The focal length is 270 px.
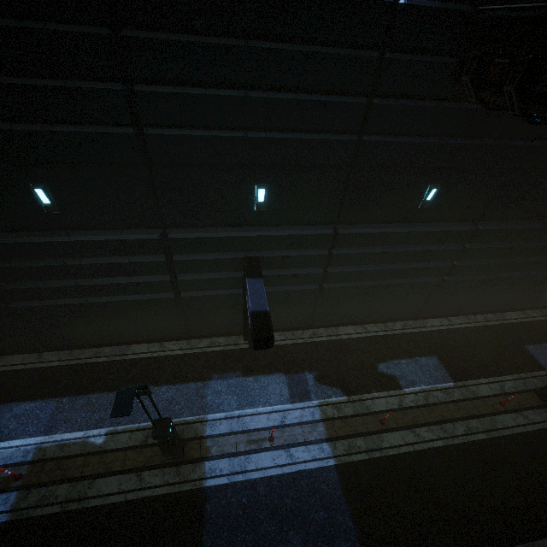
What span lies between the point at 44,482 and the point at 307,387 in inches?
368

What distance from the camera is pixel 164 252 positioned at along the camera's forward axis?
30.9 feet

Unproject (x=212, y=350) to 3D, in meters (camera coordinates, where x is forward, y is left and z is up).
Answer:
(12.59, 2.81, -3.56)

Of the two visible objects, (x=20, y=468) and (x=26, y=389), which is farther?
(x=26, y=389)

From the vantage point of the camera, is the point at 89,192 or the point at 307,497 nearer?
the point at 89,192

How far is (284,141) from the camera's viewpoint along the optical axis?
755 cm

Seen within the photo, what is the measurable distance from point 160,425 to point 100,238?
5990 millimetres

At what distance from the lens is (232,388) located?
1136 cm

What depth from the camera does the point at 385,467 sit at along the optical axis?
9664mm

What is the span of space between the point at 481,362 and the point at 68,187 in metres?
18.0

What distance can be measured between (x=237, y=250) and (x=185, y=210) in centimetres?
222

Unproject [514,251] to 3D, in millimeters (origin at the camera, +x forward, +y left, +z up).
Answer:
(12219, -10787, 974)

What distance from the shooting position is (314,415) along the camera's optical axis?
10.8 m

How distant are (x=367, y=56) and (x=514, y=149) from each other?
606 cm

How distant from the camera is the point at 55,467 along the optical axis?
8977mm

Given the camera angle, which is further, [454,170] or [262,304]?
[454,170]

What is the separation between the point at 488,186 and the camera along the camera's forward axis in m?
9.89

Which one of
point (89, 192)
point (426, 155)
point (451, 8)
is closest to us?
point (451, 8)

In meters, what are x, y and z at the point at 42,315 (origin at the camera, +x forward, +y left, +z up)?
(10.44, 8.82, -1.61)

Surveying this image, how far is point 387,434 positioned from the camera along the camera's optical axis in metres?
10.5

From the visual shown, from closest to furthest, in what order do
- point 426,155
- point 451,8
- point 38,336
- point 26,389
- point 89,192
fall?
point 451,8 < point 89,192 < point 426,155 < point 26,389 < point 38,336

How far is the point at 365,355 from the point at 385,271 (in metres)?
4.19

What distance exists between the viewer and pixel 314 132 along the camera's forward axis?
25.3 ft
